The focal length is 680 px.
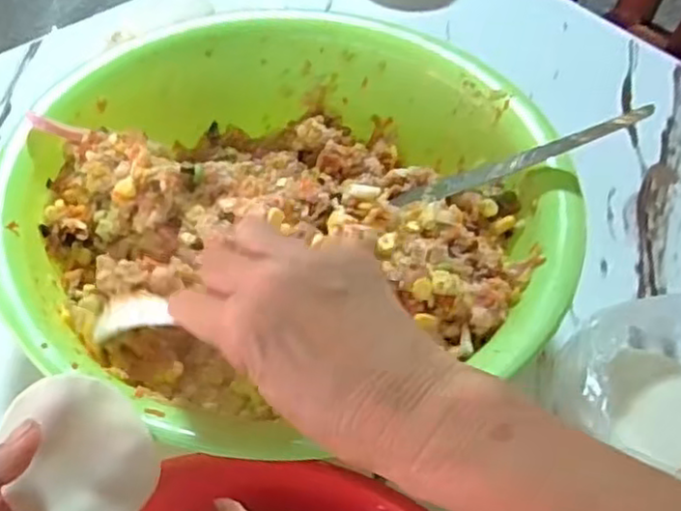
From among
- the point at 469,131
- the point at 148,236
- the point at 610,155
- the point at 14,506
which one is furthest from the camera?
the point at 610,155

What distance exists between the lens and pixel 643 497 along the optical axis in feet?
0.699

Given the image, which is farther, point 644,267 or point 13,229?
point 644,267

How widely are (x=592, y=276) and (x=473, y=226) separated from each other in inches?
5.02

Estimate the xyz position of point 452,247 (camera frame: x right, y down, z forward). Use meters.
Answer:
(0.061, -0.003, 0.402)

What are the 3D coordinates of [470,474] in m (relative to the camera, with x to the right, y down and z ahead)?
(0.044, 0.075, 0.232)

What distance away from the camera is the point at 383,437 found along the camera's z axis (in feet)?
0.786

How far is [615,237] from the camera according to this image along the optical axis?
542 millimetres

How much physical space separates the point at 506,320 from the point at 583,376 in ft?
0.201

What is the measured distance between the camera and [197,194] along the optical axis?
0.405 m

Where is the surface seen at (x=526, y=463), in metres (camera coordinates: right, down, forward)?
(0.060, 0.069, 0.227)

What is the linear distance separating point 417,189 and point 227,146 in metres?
0.151

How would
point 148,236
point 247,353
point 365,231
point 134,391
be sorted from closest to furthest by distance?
point 247,353 < point 134,391 < point 365,231 < point 148,236

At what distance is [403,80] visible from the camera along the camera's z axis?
514mm

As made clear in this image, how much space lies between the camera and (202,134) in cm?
52.6

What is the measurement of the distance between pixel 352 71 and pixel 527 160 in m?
0.156

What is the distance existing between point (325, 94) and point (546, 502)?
1.229 ft

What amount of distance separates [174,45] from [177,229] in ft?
0.534

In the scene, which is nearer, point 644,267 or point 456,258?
point 456,258

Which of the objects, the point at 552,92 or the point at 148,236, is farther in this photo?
the point at 552,92

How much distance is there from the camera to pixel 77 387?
0.966 feet

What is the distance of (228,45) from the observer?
0.507 meters

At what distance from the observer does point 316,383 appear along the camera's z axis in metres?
0.243
